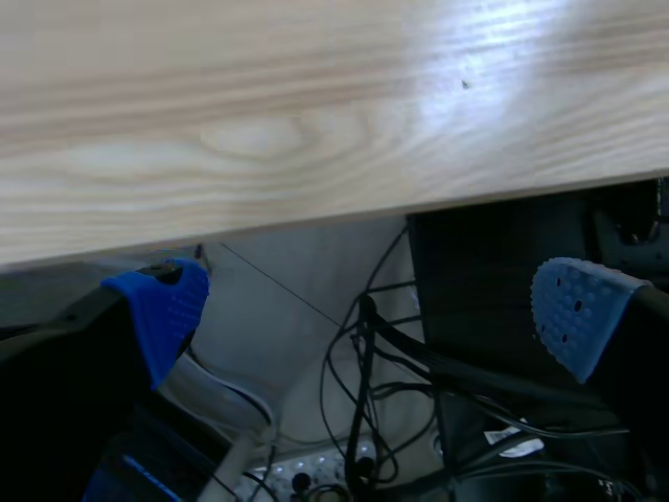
<question>Can you tell how far pixel (266, 454) is from the camera in millimetres? Answer in JSON.</question>
<answer>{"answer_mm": 799}</answer>
<question>Can you tell how far pixel (552, 188) is from the camera in millimetres? Answer in JSON.</question>
<answer>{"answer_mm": 140}</answer>
<question>Can you tell how far pixel (15, 202) is from the camera in millimetres? Answer in JSON.</question>
<answer>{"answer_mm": 130}</answer>
<question>Can you tell how far pixel (521, 271) is from the camera in millimetres? Answer in JSON.</question>
<answer>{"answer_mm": 352}</answer>
<question>Can you tell how far pixel (614, 85) is from the camera in millimetres? Answer in JSON.</question>
<answer>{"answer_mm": 136}</answer>
<question>Can you tell how far pixel (107, 87) is from the camera in millimetres? Answer in JSON.</question>
<answer>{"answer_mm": 134}</answer>
<question>Estimate how far from the lens pixel (344, 56) is. (in millimetres) Answer in JSON.</question>
<answer>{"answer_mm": 136}</answer>
<question>I'm wondering how far pixel (15, 202) is from pixel (521, 271). (in millimetres) Answer in JSON.</question>
<answer>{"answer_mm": 343}</answer>
